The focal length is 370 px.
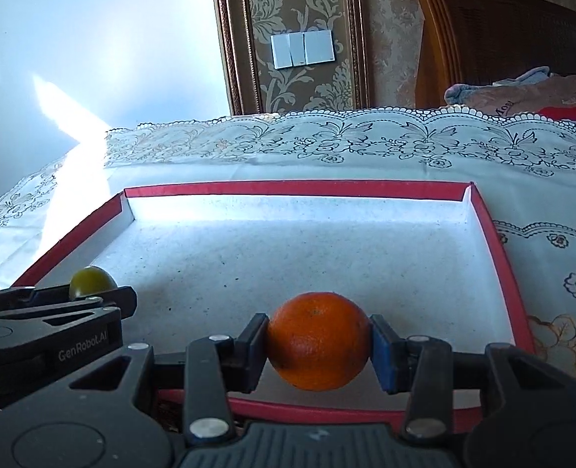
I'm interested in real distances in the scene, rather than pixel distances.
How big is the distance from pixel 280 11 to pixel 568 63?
5.016ft

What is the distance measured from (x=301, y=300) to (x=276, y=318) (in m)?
0.01

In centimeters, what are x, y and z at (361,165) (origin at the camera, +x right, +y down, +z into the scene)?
(7.8, -7.3, 38.7)

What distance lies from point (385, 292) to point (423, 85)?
42.30 inches

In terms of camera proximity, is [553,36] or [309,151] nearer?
[309,151]

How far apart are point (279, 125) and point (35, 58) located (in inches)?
26.10

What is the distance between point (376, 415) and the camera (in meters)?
0.12

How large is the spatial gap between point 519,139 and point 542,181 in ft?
0.47

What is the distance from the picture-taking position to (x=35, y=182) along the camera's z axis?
531 mm

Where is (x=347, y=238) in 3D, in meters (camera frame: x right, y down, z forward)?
(0.043, 0.004, 0.268)

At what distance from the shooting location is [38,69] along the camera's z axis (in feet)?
2.24

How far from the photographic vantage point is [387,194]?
27.2 centimetres

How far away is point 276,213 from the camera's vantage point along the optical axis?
302 mm

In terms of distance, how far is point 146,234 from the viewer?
317 millimetres

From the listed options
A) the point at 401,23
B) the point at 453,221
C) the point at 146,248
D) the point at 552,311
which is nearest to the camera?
the point at 552,311

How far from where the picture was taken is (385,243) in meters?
0.26

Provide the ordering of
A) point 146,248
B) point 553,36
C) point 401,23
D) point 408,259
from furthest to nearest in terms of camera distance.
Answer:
point 553,36 → point 401,23 → point 146,248 → point 408,259

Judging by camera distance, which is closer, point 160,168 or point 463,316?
point 463,316

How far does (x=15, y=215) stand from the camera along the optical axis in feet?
1.40

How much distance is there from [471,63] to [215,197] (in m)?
1.09

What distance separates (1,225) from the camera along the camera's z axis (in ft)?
1.33

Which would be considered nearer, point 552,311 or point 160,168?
point 552,311

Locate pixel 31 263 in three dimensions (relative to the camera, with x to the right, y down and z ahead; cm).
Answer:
(-25.9, 2.9, 30.7)
